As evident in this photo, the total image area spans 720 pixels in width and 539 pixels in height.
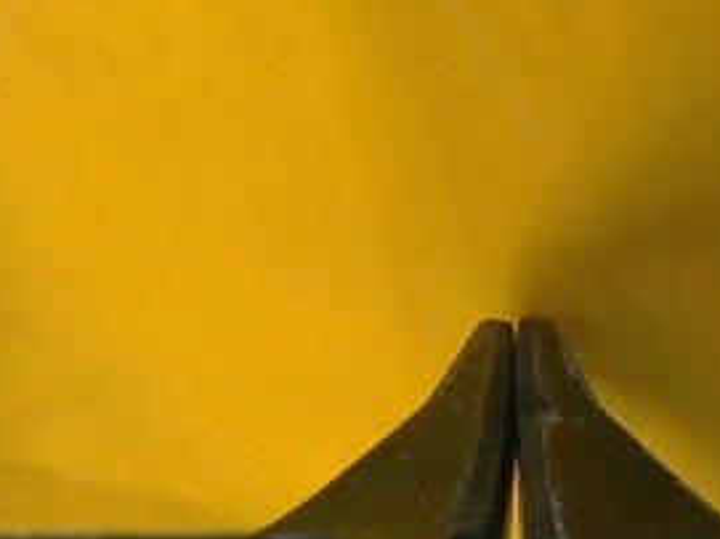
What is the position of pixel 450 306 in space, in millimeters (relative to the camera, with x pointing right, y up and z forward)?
(14, -5, 156)

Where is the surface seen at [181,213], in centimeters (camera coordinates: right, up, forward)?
(-3.0, 1.0, 18.5)

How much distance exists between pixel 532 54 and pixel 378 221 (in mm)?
40

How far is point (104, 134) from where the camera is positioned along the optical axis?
0.618 feet

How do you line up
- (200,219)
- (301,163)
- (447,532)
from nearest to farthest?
(447,532) → (301,163) → (200,219)

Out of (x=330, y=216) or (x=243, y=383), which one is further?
(x=243, y=383)

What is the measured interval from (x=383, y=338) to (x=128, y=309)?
0.06m

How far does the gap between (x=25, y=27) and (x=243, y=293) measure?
60 mm

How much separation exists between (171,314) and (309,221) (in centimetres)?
4.5

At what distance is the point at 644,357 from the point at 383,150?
4.7 centimetres

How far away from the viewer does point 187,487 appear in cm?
22.1

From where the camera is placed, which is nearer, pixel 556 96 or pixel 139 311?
pixel 556 96

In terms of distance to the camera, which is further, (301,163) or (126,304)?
(126,304)

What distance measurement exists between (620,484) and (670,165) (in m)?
0.05

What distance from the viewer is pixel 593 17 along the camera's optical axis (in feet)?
0.39

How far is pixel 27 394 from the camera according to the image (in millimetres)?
241

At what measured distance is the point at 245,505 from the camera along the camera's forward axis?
0.694 ft

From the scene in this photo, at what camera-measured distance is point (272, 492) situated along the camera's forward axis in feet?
0.67

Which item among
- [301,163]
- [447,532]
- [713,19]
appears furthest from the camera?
[301,163]

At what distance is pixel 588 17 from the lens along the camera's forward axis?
0.394ft

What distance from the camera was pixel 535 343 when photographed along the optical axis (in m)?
0.13

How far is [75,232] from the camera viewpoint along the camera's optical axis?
0.21 m

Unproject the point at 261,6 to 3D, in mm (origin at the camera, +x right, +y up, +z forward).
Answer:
(-14, 38, 153)
